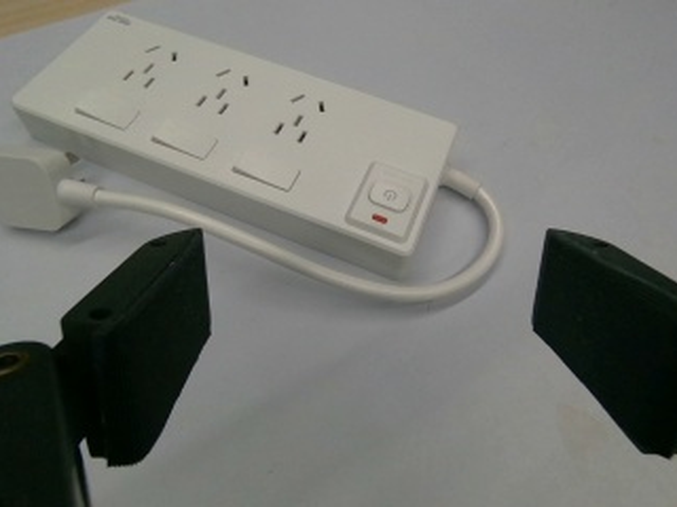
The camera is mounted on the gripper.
- length of the white power strip (inches): 8
- the white power strip distance from lens (inches): 9
- the white plug seen at (20, 172) ↔ the white power strip seen at (297, 153) distance (inches): 5
- sensor-to-white plug seen at (20, 172) distance (inches): 8
